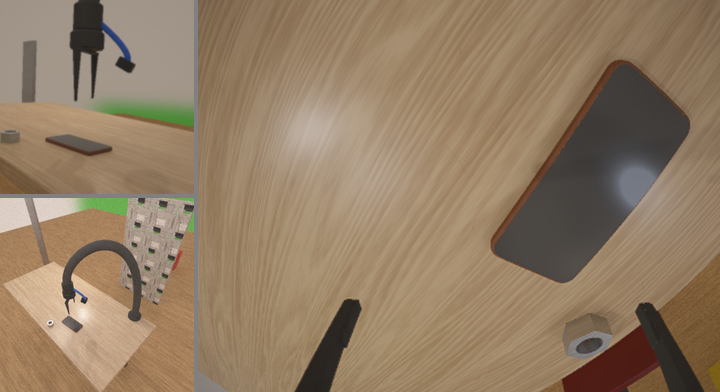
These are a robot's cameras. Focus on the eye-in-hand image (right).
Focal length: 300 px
How far in front of the tool tip does the phone sit along the gripper's axis, ignoring sideways offset? roughly 8 cm
Looking down the gripper's axis, how far ahead of the tips is the nut? roughly 7 cm
Up or down in the image to point at the phone? up
what in-plane offset gets the end effector aligned with the nut in the wrist cam view 8 cm to the right, 12 cm down
how far sideways is the phone from the tool tip 6 cm to the right
